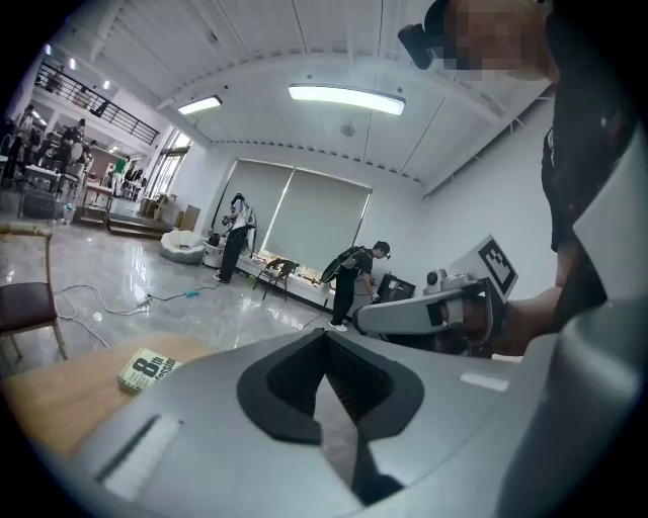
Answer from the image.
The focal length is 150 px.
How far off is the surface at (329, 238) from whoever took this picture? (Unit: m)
Roughly 2.969m.
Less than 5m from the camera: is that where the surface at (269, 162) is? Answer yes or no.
Yes.
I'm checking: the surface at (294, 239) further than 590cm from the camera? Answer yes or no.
No.
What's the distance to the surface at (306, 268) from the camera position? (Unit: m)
Roughly 3.017m.
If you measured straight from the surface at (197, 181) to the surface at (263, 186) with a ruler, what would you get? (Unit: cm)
Roughly 206.0cm.
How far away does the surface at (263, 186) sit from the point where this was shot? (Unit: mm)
Roughly 3195mm.
